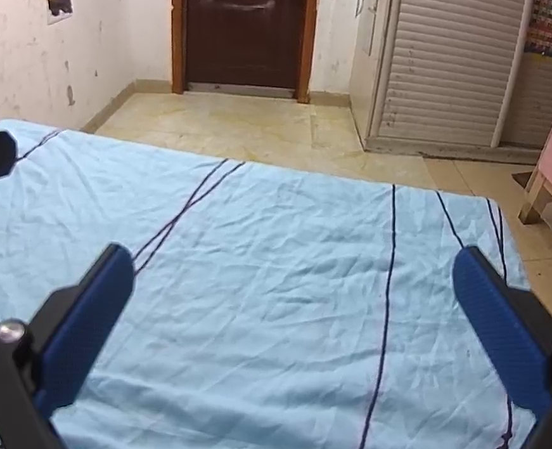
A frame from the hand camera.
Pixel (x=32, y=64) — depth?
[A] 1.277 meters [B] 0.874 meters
[A] 1.277 meters
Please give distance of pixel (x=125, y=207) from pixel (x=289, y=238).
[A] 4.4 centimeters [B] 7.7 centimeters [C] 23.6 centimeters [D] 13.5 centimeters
[D] 13.5 centimeters
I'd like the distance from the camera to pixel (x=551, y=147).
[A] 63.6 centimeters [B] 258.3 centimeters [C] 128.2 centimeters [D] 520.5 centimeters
[C] 128.2 centimeters
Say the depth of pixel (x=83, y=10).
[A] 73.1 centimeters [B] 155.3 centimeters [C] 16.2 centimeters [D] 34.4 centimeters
[B] 155.3 centimeters
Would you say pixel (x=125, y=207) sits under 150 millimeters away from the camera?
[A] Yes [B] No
[B] No
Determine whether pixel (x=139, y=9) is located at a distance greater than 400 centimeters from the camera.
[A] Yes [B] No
[B] No
